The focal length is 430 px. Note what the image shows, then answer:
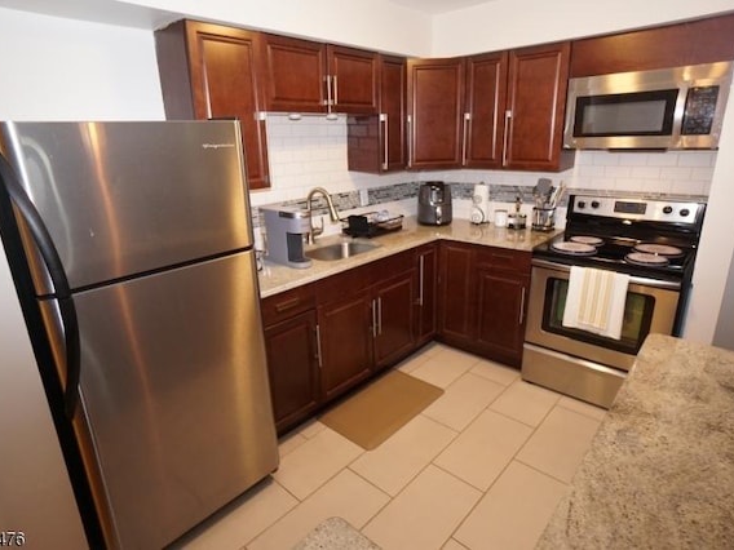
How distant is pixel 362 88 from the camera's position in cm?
268

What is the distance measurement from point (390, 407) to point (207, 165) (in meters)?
1.78

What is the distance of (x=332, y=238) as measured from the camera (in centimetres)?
303

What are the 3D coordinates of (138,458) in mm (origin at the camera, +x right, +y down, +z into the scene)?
(-817, 660, 1540)

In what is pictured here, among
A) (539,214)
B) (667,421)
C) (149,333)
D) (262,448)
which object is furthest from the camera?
(539,214)

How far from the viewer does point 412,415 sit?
2.56 m

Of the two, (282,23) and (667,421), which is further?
(282,23)

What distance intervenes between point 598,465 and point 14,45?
2.44m

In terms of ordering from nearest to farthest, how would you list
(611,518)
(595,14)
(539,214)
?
(611,518), (595,14), (539,214)

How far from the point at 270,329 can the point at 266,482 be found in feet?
2.42

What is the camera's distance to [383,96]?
2845 millimetres

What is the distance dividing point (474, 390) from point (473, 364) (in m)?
0.34

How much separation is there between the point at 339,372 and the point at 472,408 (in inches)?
33.1

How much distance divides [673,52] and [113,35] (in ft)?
9.17

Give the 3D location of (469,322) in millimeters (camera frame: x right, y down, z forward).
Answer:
(747, 342, 3107)

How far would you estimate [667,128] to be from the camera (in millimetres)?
2317

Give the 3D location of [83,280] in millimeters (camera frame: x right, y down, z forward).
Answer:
(-870, 18, 1319)

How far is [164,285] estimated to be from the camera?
1500 millimetres

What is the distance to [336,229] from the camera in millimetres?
3112

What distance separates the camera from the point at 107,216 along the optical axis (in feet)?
4.36

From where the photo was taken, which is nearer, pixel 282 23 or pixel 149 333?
pixel 149 333

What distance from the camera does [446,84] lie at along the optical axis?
9.98 feet

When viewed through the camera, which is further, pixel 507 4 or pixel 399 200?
pixel 399 200
